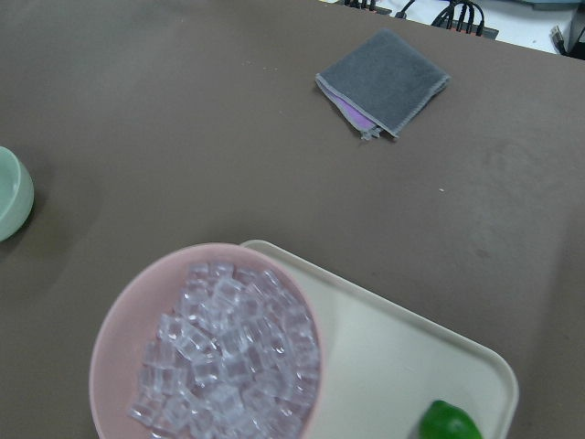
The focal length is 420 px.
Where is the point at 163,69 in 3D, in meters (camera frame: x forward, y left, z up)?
(0.615, 0.190, 0.216)

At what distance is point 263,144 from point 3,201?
0.355m

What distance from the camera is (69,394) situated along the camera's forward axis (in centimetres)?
45.1

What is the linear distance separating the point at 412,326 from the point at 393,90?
0.935 feet

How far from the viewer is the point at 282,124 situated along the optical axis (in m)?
0.542

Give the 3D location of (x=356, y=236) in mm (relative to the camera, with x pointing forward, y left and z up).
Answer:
(468, -69, -20)

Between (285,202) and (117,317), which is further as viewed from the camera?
(285,202)

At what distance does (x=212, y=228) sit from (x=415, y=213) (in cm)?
23.4

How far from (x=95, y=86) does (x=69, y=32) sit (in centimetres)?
13.8

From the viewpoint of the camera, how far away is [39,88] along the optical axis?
0.643 meters

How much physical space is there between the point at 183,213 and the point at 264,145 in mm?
132

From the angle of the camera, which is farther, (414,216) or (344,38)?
(344,38)

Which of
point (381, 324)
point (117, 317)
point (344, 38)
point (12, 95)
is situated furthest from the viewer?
point (12, 95)

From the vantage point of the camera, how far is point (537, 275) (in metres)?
0.420

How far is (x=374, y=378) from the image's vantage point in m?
0.406

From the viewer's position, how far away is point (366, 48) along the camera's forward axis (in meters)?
0.553

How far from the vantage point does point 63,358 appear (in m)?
0.468

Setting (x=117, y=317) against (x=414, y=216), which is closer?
(x=117, y=317)

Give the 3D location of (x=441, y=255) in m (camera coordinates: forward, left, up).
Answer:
(0.444, -0.156, -0.039)

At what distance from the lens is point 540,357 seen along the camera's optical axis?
1.283 feet

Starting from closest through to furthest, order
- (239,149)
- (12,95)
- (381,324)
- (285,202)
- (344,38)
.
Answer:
1. (381,324)
2. (285,202)
3. (239,149)
4. (344,38)
5. (12,95)

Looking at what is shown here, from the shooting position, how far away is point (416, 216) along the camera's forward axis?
0.465m
